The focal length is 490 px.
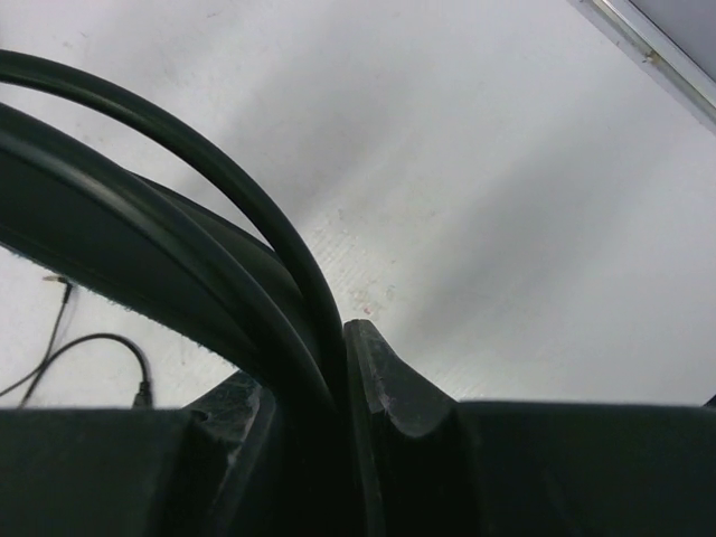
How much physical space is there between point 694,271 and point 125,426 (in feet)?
1.33

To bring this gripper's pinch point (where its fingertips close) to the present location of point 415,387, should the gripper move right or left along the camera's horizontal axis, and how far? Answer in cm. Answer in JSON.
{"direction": "right", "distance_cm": 2.0}

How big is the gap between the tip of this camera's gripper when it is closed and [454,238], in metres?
0.23

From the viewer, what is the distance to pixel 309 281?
0.11 m

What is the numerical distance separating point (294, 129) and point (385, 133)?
0.222 ft

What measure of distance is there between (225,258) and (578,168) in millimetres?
331

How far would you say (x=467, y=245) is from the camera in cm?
35.7

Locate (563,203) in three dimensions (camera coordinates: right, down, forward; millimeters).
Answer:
(147, -47, 352)

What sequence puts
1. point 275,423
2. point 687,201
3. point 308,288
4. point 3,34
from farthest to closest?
point 3,34 → point 687,201 → point 308,288 → point 275,423

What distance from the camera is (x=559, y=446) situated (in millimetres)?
32

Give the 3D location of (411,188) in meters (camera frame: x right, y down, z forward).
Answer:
(0.039, -0.059, 0.359)

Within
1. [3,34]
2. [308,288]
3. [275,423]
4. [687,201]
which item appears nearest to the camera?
[275,423]

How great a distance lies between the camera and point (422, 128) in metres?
0.36

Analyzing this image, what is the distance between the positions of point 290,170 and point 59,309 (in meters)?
0.22

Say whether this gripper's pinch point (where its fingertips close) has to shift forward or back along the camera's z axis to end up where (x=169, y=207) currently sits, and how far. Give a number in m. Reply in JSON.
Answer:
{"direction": "back", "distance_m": 0.069}

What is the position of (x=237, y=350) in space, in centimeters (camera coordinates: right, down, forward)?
(-2.1, 1.5, 8.5)

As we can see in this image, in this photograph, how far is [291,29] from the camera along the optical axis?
0.36 m

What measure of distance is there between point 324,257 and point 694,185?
26.6cm

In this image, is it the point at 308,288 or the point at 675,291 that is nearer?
the point at 308,288

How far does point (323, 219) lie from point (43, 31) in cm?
27.1

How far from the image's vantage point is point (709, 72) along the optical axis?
0.36 metres

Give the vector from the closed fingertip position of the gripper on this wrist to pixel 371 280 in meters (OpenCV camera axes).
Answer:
(0.019, -0.009, 0.213)

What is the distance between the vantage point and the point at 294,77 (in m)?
0.36

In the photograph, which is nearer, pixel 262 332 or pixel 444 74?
pixel 262 332

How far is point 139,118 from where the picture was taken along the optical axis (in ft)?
0.30

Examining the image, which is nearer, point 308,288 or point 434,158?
point 308,288

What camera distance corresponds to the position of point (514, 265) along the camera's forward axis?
1.167 ft
